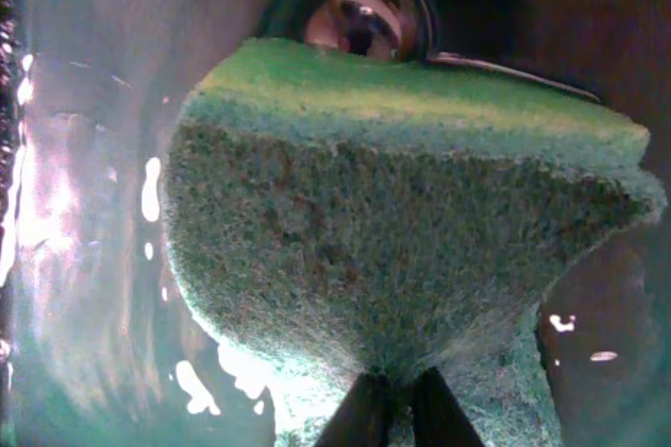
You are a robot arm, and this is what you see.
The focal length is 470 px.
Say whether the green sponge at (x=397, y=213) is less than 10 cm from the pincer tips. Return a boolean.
True

